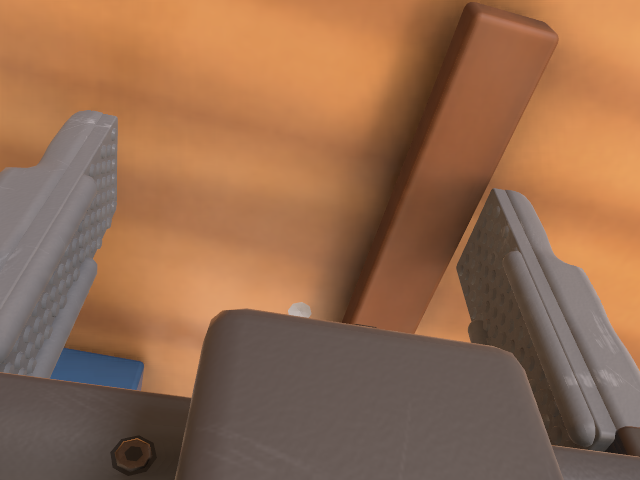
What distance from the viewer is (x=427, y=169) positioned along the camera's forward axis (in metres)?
0.159

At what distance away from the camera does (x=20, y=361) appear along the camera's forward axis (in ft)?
0.331

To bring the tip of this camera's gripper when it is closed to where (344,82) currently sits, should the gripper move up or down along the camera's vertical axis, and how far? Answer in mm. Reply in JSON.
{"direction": "up", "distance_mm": 31}

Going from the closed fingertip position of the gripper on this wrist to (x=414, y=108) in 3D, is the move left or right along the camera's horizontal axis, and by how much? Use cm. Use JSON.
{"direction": "right", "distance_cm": 3.1}

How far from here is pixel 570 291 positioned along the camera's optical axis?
124 mm

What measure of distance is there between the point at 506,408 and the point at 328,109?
4.92 inches

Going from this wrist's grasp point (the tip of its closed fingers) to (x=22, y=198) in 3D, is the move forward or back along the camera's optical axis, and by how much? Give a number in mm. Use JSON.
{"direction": "back", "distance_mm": 48}

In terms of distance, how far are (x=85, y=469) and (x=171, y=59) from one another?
0.120 m

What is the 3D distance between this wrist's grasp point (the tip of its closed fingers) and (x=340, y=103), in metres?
0.029

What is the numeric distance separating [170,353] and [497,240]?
0.132 meters

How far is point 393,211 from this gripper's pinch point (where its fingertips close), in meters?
0.028

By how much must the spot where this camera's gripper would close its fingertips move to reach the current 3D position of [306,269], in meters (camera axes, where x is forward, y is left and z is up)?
(0.042, 0.000, -0.021)

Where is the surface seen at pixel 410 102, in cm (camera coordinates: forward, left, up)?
(16.5, -2.5, 3.8)

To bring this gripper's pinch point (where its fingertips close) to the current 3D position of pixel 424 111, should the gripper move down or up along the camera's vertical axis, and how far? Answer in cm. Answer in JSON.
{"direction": "up", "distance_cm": 2.3}

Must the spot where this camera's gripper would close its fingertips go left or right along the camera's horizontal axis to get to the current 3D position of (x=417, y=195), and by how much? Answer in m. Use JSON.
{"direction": "right", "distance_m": 0.031}

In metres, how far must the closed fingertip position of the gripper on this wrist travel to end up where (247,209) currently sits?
0.033

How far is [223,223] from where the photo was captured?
0.189m

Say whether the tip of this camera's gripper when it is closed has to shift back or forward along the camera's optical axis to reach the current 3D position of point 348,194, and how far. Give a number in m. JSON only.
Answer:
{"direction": "forward", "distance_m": 0.025}

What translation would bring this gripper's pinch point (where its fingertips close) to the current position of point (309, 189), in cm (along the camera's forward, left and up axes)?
(2.4, -0.2, 0.4)

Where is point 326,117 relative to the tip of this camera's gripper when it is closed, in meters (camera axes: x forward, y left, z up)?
(0.010, -0.007, 0.023)
